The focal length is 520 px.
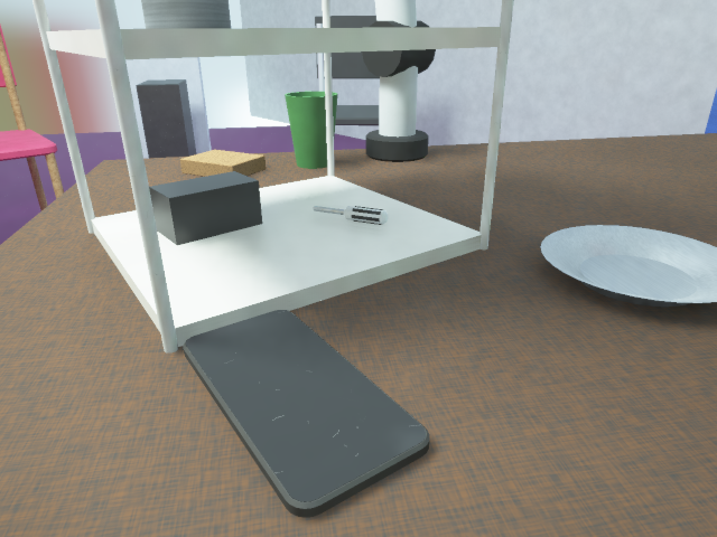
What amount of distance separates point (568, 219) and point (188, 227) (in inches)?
14.97

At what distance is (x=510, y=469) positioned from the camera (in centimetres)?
23.5

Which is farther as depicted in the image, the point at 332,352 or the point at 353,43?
the point at 353,43

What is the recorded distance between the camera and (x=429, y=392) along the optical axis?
0.285 meters

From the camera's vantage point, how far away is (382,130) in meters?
0.794

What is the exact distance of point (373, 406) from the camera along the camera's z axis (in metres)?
0.262

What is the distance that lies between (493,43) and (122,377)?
1.149ft

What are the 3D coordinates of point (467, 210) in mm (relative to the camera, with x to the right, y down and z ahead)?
(121, -64, 571)

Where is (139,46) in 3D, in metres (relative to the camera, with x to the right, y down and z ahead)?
(-0.110, -0.112, 0.258)

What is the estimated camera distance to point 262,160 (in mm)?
739

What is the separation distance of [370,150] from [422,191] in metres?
0.193

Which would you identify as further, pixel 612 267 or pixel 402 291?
pixel 612 267

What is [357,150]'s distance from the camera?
0.865 metres

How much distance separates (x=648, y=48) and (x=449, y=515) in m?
2.816

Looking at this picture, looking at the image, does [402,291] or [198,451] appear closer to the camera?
[198,451]

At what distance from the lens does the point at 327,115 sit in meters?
0.626

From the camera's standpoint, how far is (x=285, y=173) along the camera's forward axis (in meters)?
0.726
